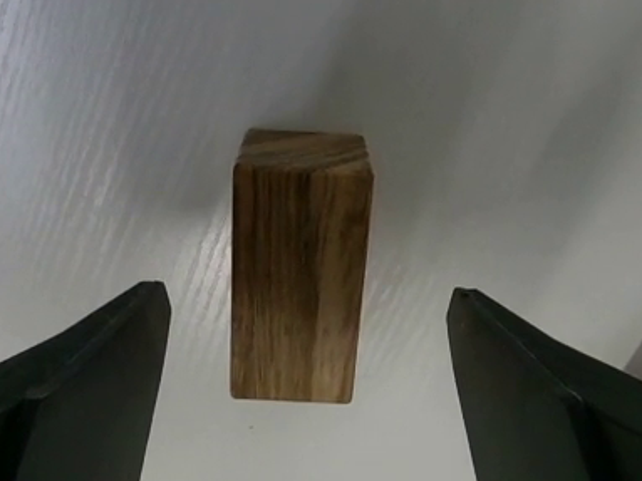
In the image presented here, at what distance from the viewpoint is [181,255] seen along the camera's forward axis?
0.174 metres

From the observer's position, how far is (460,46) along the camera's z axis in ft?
0.496

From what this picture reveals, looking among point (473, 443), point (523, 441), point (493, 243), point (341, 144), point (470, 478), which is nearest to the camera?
point (523, 441)

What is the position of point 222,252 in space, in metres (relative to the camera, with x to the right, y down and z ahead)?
(-0.026, 0.003, 0.173)

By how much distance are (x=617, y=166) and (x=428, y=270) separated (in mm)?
54

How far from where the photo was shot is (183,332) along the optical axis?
184 millimetres

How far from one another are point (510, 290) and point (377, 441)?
6.2 centimetres

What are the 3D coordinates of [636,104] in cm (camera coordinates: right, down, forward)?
(7.6, -3.3, 15.8)

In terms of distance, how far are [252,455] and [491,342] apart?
112mm

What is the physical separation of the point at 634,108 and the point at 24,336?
0.171 meters

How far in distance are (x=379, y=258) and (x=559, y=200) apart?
1.89 inches

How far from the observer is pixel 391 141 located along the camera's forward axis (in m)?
0.161

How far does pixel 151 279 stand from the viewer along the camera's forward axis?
0.579ft

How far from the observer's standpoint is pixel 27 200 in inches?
6.54

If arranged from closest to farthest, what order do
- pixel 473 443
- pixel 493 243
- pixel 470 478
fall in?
pixel 473 443, pixel 493 243, pixel 470 478

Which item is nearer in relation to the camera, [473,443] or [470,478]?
[473,443]

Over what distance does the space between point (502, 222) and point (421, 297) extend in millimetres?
30

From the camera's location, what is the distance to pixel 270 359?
0.507ft

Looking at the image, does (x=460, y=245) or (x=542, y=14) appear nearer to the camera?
(x=542, y=14)

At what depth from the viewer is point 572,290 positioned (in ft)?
0.589

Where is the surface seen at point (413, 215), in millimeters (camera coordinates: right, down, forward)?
(24, -7, 170)

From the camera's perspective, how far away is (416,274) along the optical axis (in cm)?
17.7

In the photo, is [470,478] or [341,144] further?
[470,478]
